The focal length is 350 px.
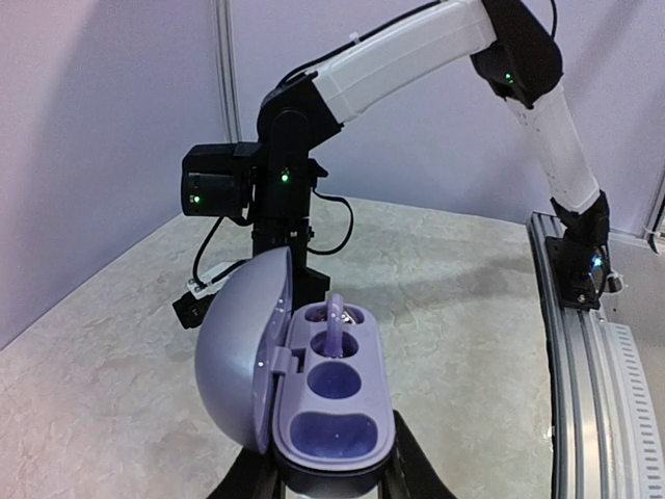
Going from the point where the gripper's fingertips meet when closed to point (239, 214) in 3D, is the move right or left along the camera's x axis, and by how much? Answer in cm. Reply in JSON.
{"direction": "left", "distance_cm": 8.4}

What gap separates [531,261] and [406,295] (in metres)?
0.24

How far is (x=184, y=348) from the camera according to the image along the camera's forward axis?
1.294ft

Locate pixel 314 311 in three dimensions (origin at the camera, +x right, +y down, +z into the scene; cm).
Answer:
(-0.5, 2.0, 10.4)

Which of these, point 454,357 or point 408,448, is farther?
point 454,357

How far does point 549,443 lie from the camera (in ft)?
0.86

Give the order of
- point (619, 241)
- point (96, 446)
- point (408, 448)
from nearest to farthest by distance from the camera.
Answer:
point (408, 448), point (96, 446), point (619, 241)

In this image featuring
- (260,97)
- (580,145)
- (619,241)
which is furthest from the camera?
(260,97)

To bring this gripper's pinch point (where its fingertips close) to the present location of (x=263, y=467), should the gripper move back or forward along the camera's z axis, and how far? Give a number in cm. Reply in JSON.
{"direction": "back", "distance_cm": 2.5}

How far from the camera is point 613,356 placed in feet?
1.10

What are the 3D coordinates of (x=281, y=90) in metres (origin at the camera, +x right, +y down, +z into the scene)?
(-0.041, -0.129, 0.276)

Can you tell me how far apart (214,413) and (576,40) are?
30.26 inches

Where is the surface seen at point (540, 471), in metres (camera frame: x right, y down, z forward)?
(0.194, 0.208, 0.238)

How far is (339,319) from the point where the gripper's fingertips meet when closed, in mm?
32

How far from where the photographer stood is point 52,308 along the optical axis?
44.9 centimetres

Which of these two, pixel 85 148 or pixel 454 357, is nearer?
pixel 454 357

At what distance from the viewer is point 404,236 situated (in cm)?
61.1

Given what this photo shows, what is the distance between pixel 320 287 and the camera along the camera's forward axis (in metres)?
0.34

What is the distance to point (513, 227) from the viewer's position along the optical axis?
0.63 meters

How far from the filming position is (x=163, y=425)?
0.30m

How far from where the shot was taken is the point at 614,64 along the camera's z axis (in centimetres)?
46.5

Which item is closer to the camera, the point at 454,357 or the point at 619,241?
the point at 454,357

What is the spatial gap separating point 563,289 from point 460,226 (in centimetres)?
24.0

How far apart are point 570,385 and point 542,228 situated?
1.283ft

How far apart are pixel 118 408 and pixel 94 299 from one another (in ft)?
0.76

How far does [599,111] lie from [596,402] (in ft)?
1.80

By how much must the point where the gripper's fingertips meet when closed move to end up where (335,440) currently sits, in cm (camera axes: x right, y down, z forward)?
(0.1, -0.9, -2.2)
